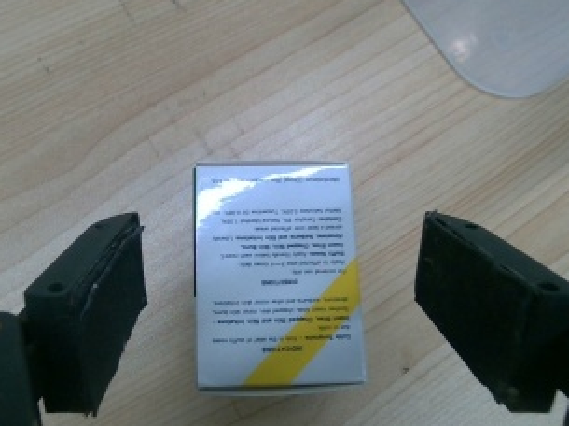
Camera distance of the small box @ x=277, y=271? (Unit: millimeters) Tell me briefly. The distance between the lens and the small box @ x=277, y=271 is 110 mm.
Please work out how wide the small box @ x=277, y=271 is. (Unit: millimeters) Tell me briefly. The width of the small box @ x=277, y=271 is 45 mm.
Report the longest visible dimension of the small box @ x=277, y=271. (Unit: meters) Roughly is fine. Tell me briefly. In real life, the small box @ x=277, y=271 is about 0.06 m long.
